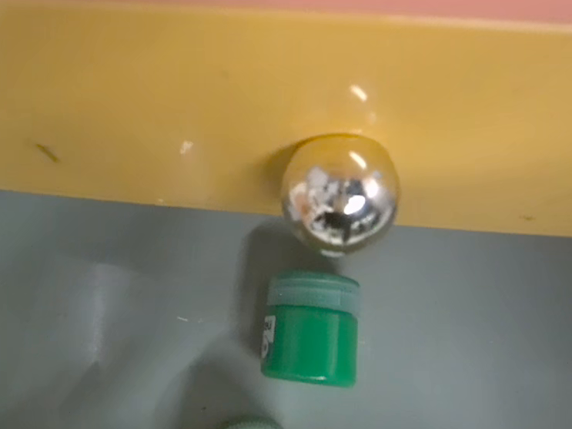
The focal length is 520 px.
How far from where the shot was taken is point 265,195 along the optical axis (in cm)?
12.3

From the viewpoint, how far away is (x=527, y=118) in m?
0.085

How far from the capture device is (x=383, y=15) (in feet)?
0.201

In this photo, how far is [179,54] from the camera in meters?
0.072

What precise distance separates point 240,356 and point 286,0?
0.181 metres

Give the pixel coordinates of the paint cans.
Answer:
(309, 332)

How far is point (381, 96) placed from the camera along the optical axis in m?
0.081

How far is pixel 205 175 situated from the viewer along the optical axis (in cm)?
11.5

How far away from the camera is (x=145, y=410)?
0.214 meters

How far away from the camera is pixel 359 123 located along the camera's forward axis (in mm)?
89

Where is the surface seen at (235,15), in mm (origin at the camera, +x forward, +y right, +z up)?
(63, -7, 23)

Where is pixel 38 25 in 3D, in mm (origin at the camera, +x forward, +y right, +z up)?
(67, -34, 24)
